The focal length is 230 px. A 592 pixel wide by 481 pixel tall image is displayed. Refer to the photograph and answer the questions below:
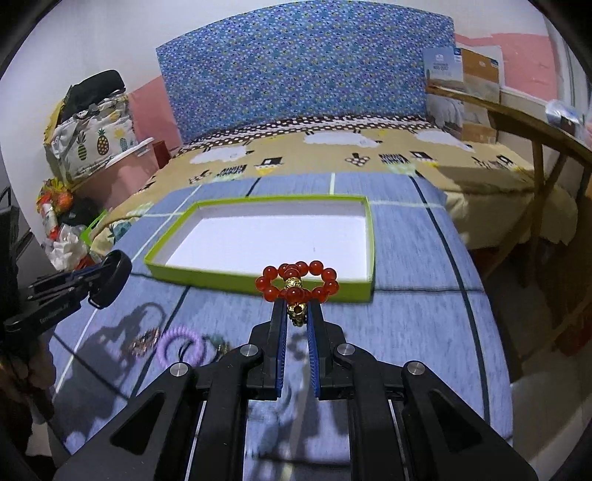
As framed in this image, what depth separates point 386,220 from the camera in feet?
0.973

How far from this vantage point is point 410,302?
0.642ft

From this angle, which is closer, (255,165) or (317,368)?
(317,368)

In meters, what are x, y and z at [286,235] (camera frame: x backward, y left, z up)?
(-0.303, 0.010, 0.017)

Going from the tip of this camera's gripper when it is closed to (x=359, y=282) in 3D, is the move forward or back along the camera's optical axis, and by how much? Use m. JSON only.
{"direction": "forward", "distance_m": 0.060}

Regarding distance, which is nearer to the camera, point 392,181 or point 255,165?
point 392,181

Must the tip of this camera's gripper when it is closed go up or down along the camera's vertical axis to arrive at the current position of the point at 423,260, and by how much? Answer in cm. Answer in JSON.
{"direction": "up", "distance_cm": 2.3}

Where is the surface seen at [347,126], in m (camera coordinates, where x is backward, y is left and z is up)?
(-1.086, -0.287, 0.662)

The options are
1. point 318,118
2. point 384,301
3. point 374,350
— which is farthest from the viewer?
point 318,118

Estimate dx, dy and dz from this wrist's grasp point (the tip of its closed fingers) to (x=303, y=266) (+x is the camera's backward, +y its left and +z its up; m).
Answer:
(-0.017, -0.005, 0.025)

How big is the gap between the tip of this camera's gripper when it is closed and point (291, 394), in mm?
80

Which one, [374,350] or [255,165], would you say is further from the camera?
[255,165]

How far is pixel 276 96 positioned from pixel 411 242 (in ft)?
4.332

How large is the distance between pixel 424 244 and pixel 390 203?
0.328ft

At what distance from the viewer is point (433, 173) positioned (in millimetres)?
548

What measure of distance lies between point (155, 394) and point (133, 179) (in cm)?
122.7

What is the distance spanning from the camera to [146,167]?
1012 mm

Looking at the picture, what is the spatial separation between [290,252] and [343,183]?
197 mm

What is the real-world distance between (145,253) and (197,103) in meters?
1.364

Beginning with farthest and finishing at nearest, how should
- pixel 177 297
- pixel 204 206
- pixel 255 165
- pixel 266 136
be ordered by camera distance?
1. pixel 266 136
2. pixel 255 165
3. pixel 204 206
4. pixel 177 297

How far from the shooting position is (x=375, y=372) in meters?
0.064

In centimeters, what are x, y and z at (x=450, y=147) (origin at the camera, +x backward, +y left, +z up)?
(-74.9, -67.9, 44.1)

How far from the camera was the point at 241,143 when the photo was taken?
1062 millimetres

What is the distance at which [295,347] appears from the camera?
0.601 feet

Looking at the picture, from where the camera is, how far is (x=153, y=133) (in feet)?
4.236

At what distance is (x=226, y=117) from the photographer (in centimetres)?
126.7

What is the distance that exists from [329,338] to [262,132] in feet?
4.213
